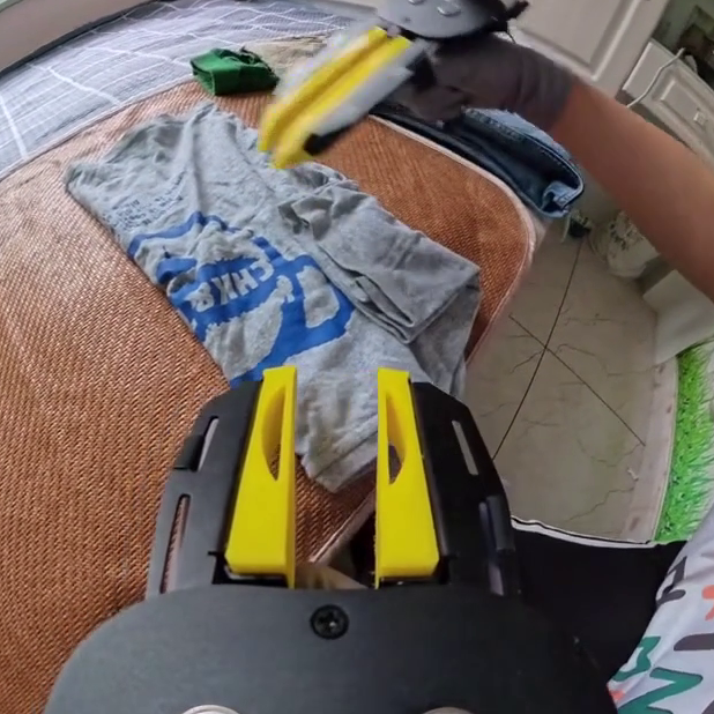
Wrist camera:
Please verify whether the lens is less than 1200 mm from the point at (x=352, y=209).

Yes

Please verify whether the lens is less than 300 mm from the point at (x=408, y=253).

No

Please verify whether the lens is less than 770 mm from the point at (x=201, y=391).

Yes

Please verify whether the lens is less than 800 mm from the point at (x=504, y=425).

No

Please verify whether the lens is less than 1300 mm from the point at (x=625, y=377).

No

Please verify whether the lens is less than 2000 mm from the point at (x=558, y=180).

Yes

